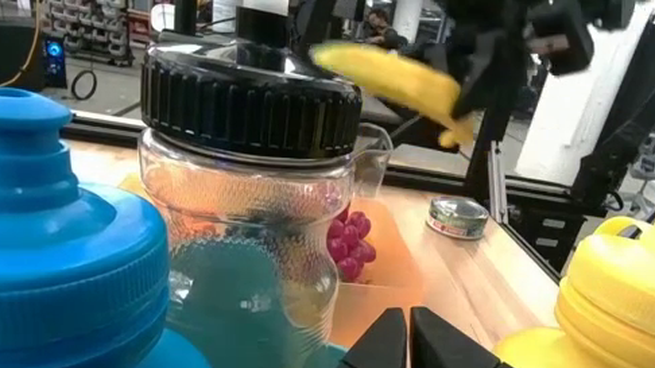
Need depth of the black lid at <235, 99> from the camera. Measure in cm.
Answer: Roughly 11.3 cm from the viewpoint.
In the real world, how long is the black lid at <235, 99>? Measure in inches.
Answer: 2.5 in.
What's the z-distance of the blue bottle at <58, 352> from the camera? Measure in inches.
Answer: Looks like 3.0 in.
